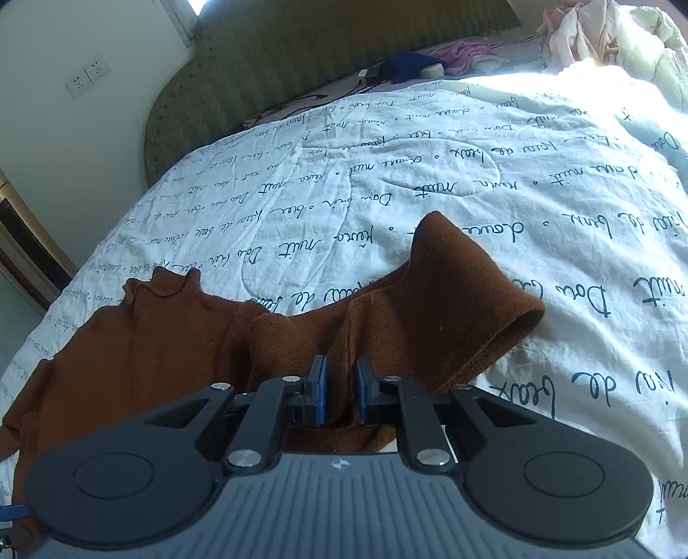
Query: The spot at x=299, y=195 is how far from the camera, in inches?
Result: 14.8 in.
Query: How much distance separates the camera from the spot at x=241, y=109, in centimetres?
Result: 99.2 cm.
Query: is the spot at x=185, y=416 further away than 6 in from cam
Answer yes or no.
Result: No.
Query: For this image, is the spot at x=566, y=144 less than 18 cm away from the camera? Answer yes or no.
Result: No.
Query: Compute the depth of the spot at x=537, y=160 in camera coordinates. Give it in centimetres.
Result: 25.1 cm.
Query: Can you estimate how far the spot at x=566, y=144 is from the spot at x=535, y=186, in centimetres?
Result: 8.6 cm.
